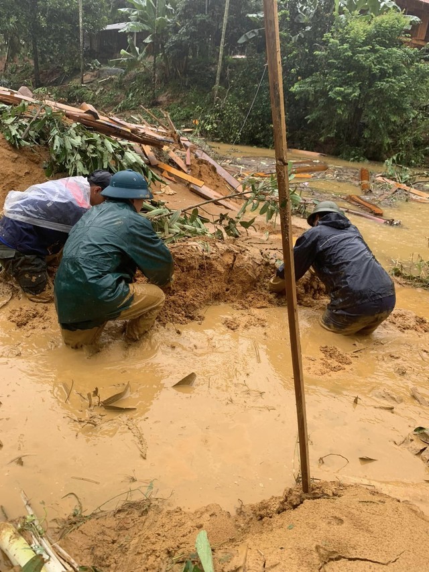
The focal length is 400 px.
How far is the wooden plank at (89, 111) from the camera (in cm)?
670.3
